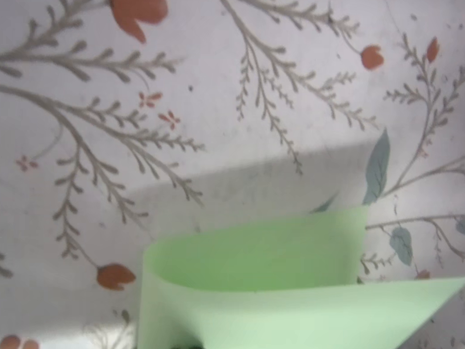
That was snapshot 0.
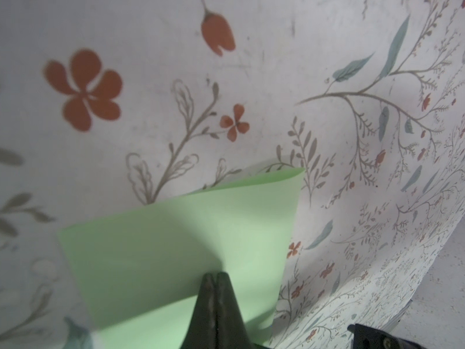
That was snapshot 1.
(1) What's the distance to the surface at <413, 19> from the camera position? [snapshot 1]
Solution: 107 millimetres
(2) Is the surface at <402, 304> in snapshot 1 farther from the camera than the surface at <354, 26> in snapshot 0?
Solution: yes
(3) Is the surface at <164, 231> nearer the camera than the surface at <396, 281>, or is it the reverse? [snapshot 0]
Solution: the surface at <164, 231>
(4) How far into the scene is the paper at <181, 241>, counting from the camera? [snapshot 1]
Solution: 77 millimetres
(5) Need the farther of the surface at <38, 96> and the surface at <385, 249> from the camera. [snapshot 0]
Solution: the surface at <385, 249>
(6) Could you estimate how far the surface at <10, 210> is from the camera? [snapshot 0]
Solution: 74 millimetres
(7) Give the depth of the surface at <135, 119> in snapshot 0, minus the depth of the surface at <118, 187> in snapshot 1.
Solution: 26 millimetres
